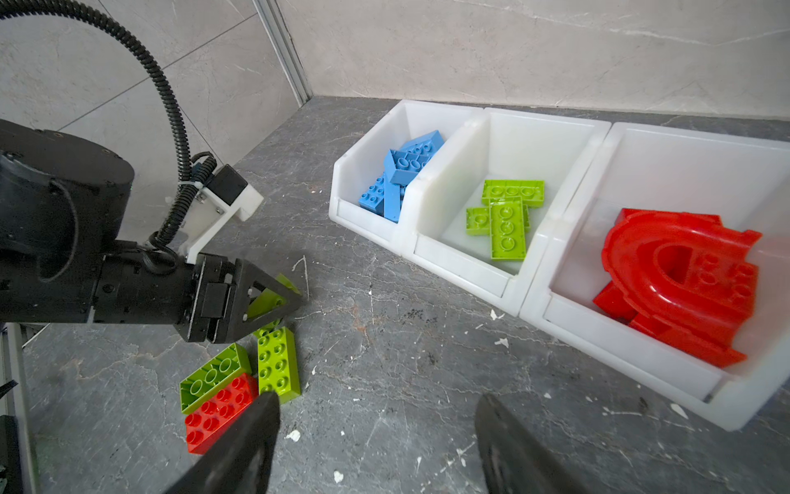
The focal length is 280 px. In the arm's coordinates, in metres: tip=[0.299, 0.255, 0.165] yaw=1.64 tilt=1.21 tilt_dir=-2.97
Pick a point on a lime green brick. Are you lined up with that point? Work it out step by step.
Lime green brick: at (508, 241)
Spot straight below the gripper: (428, 460)
Gap right in the picture ≈ 0.105 m
Gap up in the picture ≈ 0.163 m
Picture right, in the arm's axes = (cos(yaw), sin(yaw)) = (cos(1.64), sin(1.64)) = (-0.069, 0.998)
Picture up, in the arm's axes = (-sin(yaw), cos(yaw)) = (-0.998, -0.069)
Move = gap right × picture right + gap up × picture up = 0.105 × (-0.069, 0.998) + 0.163 × (-0.998, -0.069) = (-0.170, 0.094) m
Target = tip + move = (0.299, 0.255) + (-0.170, 0.094) = (0.129, 0.349) m
Distance to move = √((-0.170)² + 0.094²) = 0.194 m
Lined up (within 0.02 m)? 0.194 ≥ 0.02, so no
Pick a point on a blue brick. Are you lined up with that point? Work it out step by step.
Blue brick: at (374, 196)
Spot straight below the gripper: (428, 460)
Gap right in the picture ≈ -0.034 m
Gap up in the picture ≈ 0.264 m
Picture right, in the arm's axes = (cos(yaw), sin(yaw)) = (cos(1.64), sin(1.64)) = (-0.069, 0.998)
Picture up, in the arm's axes = (-sin(yaw), cos(yaw)) = (-0.998, -0.069)
Move = gap right × picture right + gap up × picture up = -0.034 × (-0.069, 0.998) + 0.264 × (-0.998, -0.069) = (-0.261, -0.052) m
Target = tip + move = (0.299, 0.255) + (-0.261, -0.052) = (0.038, 0.203) m
Distance to move = √((-0.261)² + (-0.052)²) = 0.266 m
Lined up (within 0.02 m)? 0.266 ≥ 0.02, so no
